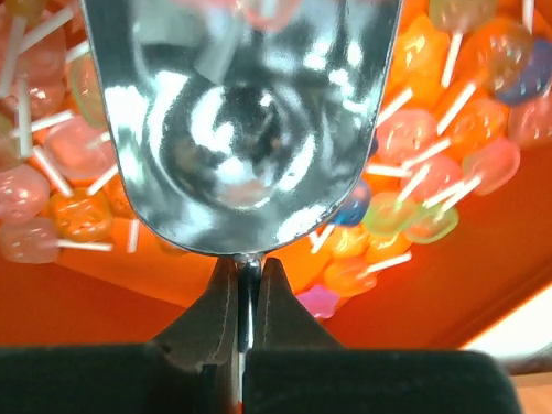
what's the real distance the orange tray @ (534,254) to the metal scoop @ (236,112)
Around 12.8 centimetres
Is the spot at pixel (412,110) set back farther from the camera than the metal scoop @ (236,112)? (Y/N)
Y
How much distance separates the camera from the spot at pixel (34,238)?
Around 16.0 centimetres
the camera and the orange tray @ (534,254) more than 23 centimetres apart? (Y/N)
N
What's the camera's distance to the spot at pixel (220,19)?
Around 8.2 centimetres
